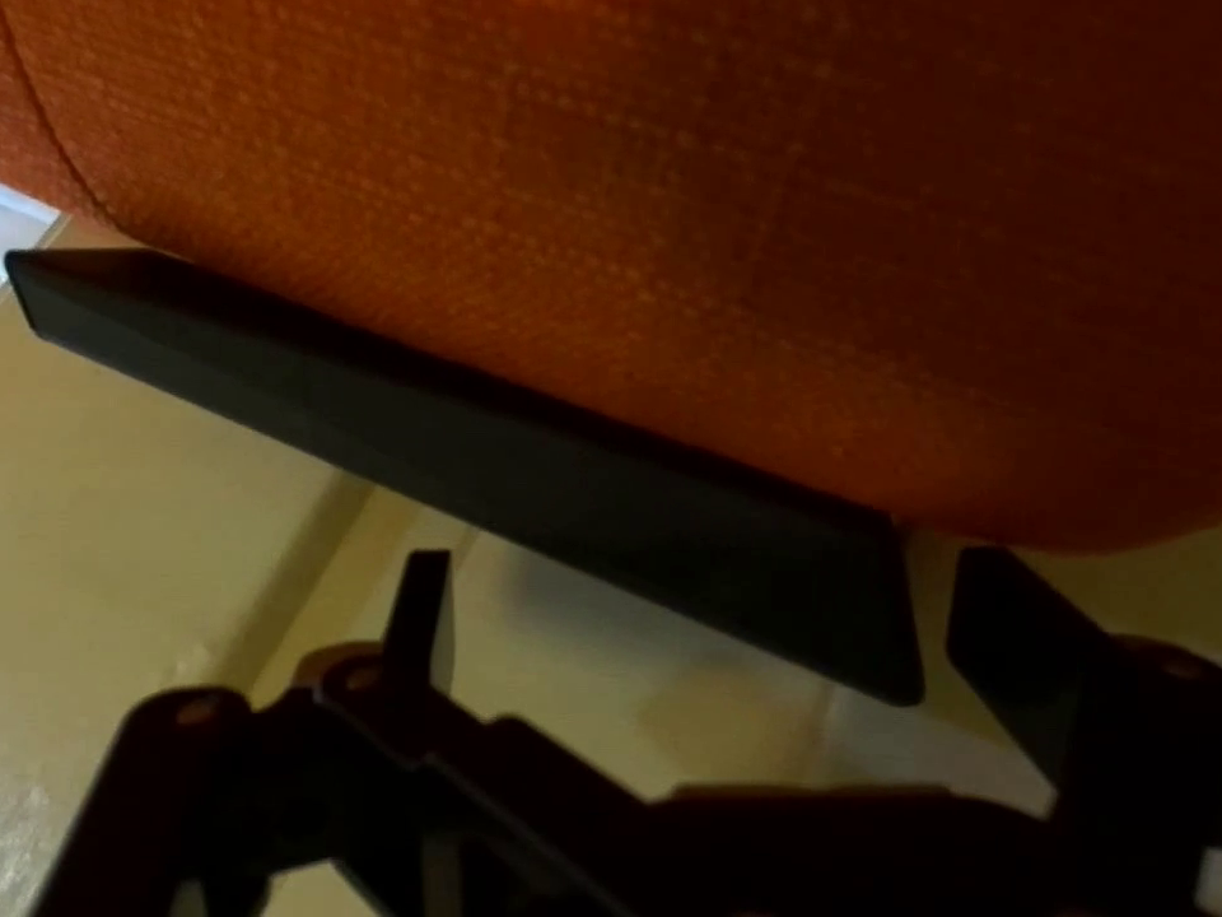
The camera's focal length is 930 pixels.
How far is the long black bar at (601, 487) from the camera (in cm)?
16.8
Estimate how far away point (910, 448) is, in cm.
13.4
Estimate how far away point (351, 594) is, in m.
0.20
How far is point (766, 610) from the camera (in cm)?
15.2
